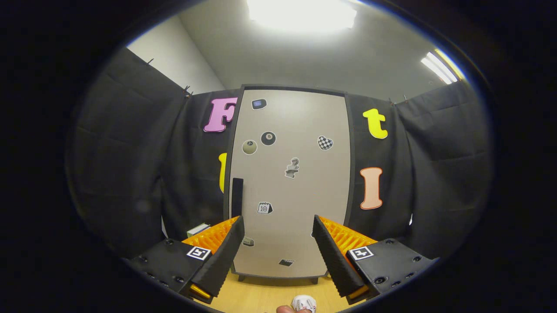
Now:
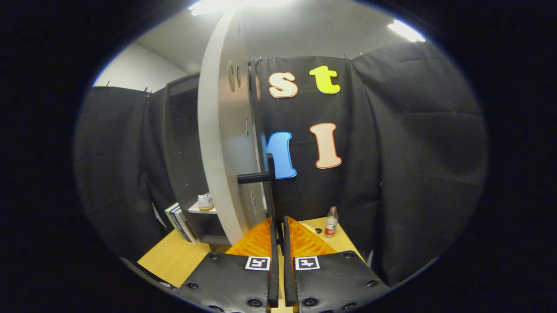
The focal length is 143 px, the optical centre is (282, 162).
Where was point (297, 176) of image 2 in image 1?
hidden
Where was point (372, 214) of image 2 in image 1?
hidden
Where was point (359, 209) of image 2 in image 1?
hidden
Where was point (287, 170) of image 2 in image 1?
hidden
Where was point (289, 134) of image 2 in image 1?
hidden
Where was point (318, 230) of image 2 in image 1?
hidden
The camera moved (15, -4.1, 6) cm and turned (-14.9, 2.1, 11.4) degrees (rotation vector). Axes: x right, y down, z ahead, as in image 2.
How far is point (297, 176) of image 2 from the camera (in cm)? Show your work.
Same point in image 1: hidden, so can't triangulate
Depth by eye ≈ 81.8 cm
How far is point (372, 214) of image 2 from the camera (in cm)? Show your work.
Same point in image 1: hidden, so can't triangulate
Depth by eye ≈ 78.0 cm
